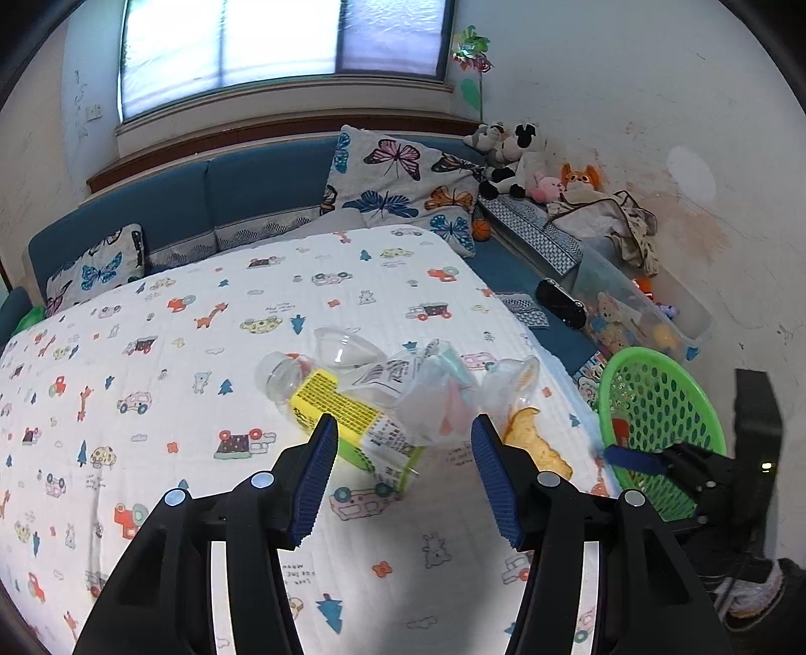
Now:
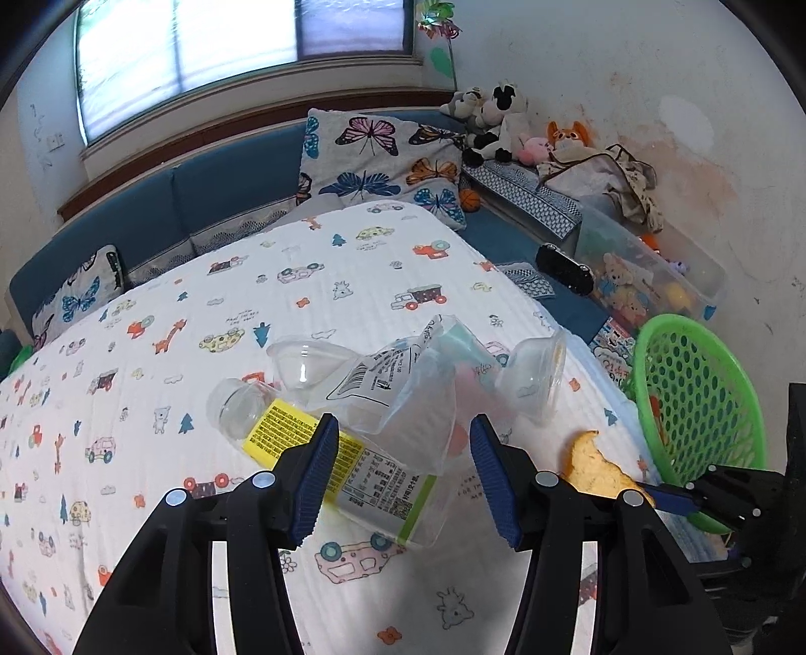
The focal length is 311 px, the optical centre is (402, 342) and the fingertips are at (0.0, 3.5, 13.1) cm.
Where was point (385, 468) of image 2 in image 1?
[395, 433]
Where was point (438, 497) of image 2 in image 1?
[430, 461]
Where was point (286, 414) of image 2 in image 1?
[328, 379]
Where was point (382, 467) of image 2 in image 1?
[393, 431]
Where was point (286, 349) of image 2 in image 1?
[329, 334]
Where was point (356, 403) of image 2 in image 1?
[378, 387]
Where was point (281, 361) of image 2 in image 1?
[323, 342]
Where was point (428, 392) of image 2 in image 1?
[428, 388]
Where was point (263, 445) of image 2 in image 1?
[308, 399]
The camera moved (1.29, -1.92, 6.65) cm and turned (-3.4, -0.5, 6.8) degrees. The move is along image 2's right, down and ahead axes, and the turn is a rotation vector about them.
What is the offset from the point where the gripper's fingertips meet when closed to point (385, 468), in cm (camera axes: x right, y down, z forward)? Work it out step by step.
Same point in image 1: (395, 433)
Lens distortion: too large to triangulate
Depth ≈ 13.9 cm
Right of the camera ≈ -0.8 cm
Down from the camera ≈ 5.9 cm
Offset = (right, down, depth) - fingertips = (-0.8, 5.9, 13.9) - (0.0, 3.5, 13.1) = (-0.8, 2.4, 0.8) cm
Is that point where the fingertips would close? no
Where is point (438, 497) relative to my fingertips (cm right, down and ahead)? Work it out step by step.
Same point in image 1: (430, 461)
Lens distortion: too large to triangulate
Depth ≈ 13.0 cm
Right of the camera ≈ 1.6 cm
Down from the camera ≈ 7.1 cm
Offset = (right, down, depth) - fingertips = (1.6, 7.1, 13.0) - (0.0, 3.5, 13.1) = (1.6, 3.6, -0.1) cm
Is that point where the fingertips would close? no
